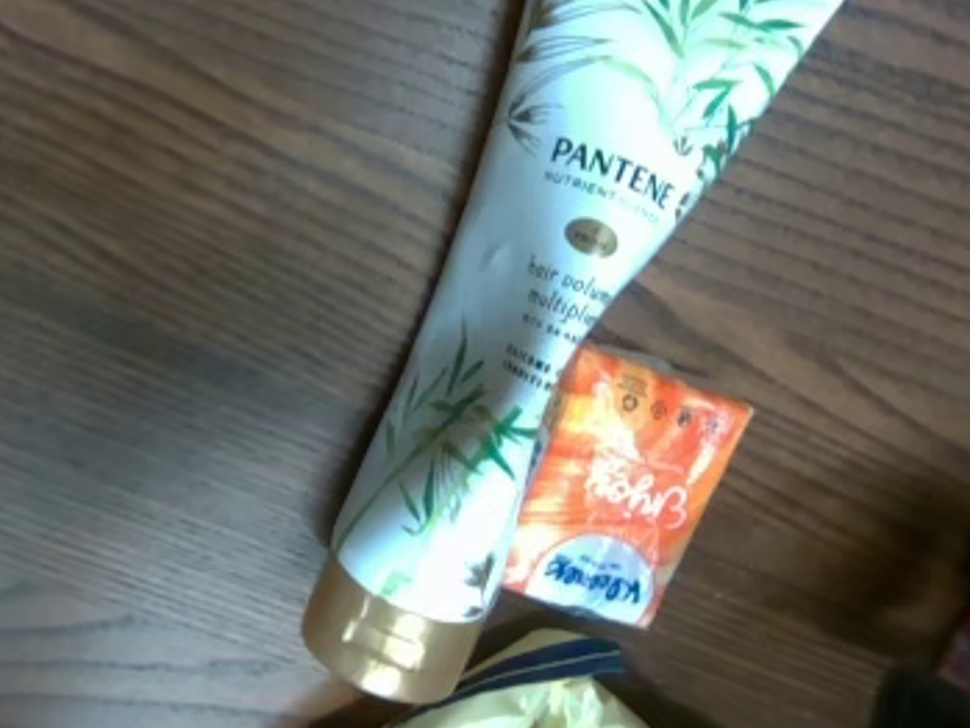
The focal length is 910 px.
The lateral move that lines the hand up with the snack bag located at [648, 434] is 68 millimetres to the right.
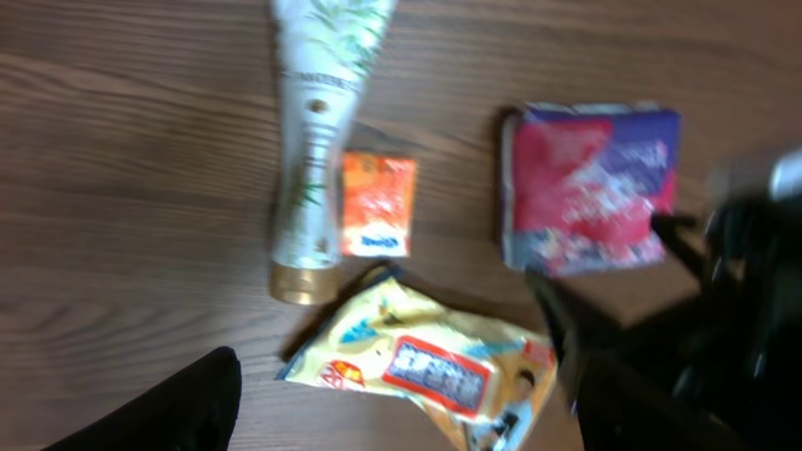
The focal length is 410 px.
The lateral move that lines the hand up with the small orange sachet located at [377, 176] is 17 millimetres to the left.
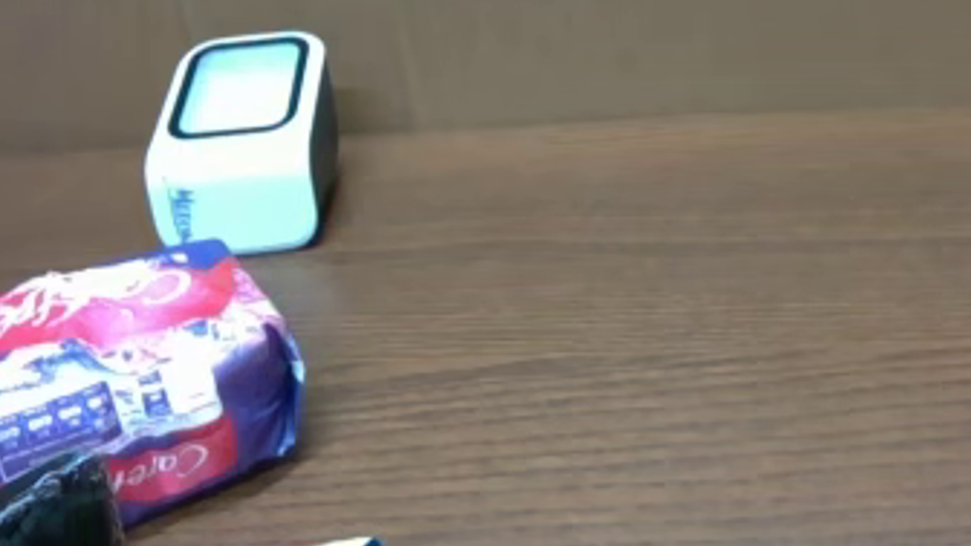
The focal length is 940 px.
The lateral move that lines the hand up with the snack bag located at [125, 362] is 153 millimetres to the left.
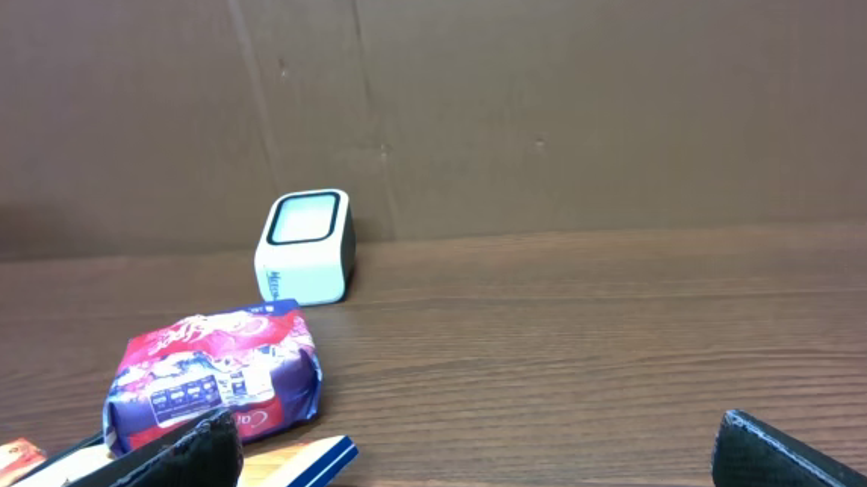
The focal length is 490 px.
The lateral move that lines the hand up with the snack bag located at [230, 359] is 162 millimetres to the left.
